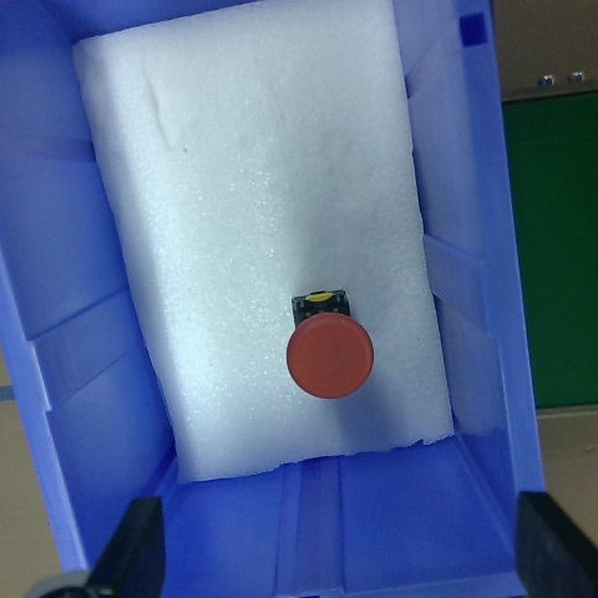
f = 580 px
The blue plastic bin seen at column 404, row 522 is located 5 in from the end effector's fingertips.
